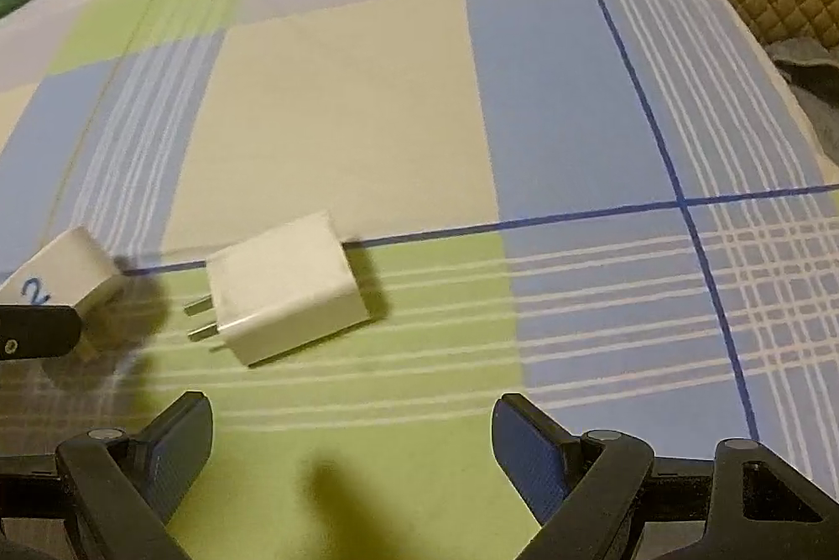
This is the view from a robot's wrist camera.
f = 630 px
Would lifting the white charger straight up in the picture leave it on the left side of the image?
yes
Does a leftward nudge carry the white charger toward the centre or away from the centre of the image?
away from the centre
